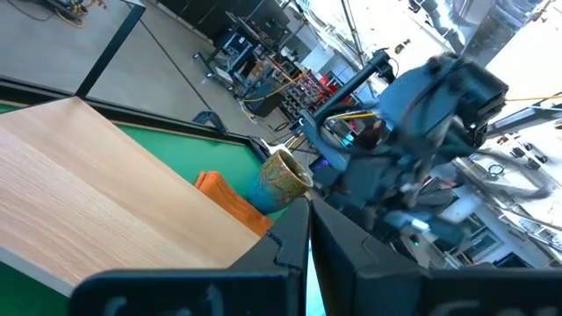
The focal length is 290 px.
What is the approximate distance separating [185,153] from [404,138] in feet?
1.444

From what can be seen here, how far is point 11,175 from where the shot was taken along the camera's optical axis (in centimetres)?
23.1

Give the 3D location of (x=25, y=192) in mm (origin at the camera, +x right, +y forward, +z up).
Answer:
(-211, 229, -25)

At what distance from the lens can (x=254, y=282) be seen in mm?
35

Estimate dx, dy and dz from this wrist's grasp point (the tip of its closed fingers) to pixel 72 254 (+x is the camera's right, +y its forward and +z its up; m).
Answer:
(-0.180, 0.117, -0.056)

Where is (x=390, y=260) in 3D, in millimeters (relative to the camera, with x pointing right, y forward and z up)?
(23, 61, -21)

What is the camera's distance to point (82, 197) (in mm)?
268

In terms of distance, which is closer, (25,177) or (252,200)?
(25,177)

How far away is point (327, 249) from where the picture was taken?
0.078 metres

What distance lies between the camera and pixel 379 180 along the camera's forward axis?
317 mm

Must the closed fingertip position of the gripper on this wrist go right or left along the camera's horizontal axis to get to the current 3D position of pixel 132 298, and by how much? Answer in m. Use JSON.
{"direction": "left", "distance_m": 0.029}

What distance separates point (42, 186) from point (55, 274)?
0.082 m

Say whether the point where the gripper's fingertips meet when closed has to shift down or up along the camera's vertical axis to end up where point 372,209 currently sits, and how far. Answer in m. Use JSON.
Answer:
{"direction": "down", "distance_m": 0.035}

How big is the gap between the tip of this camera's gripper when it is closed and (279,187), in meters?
0.474

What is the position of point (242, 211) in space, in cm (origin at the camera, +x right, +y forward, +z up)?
(-8.1, 56.4, -9.8)

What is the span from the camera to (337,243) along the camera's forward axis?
0.070m

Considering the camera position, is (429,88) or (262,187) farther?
(262,187)

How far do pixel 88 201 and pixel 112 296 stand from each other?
287mm

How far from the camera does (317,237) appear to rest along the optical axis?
0.290 feet

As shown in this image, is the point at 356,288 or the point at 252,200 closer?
the point at 356,288

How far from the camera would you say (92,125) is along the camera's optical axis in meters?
0.346

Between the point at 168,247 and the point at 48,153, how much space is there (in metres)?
0.149

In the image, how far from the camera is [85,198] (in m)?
0.270

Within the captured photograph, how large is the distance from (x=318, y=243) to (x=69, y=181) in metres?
0.282

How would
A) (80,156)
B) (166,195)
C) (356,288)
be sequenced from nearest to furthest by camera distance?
(356,288)
(80,156)
(166,195)

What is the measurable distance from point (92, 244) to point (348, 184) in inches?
10.28

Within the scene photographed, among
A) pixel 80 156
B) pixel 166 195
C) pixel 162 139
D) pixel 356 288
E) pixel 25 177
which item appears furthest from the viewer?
pixel 162 139
